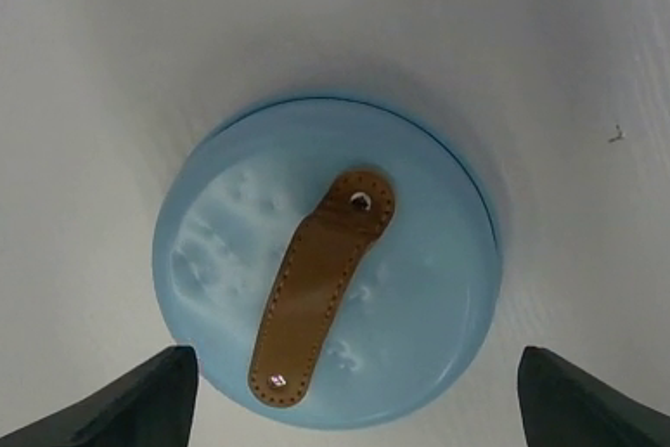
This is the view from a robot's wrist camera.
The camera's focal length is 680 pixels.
The brown handle @ (354, 212) lies at a distance from the blue lid @ (412, 321) of about 0.039 m.
The brown handle @ (354, 212) is roughly 0.018 m across.
The brown handle @ (354, 212) sits 0.186 m from the camera.
The estimated depth of the blue lid @ (412, 321) from the camera is 0.202 m.
